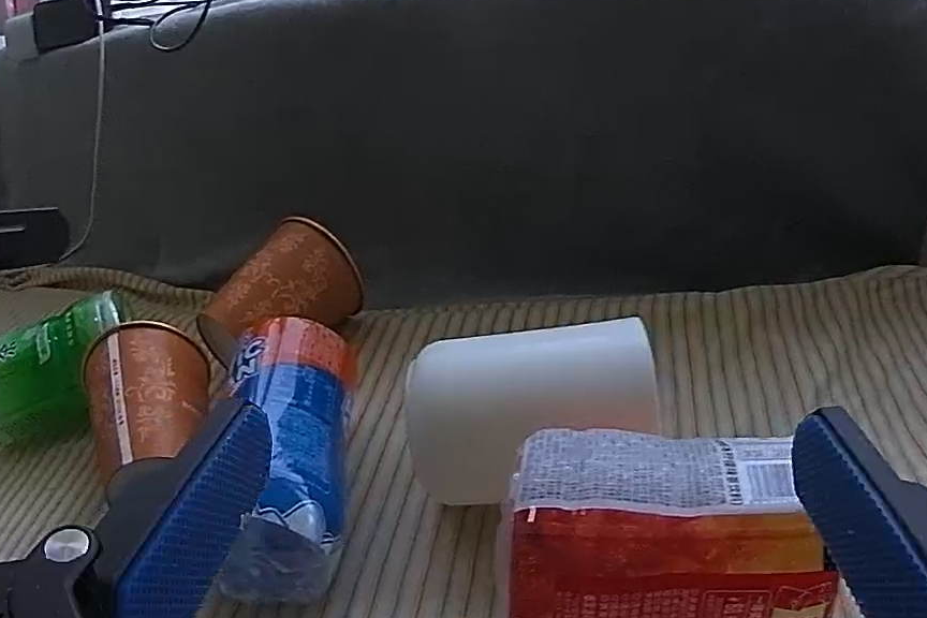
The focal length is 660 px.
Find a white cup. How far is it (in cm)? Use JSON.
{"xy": [534, 406], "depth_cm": 24.8}
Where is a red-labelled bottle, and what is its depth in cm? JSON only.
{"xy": [663, 567], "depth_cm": 16.3}
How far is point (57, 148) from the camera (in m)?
0.479
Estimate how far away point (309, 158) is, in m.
0.452
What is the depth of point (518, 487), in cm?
18.4
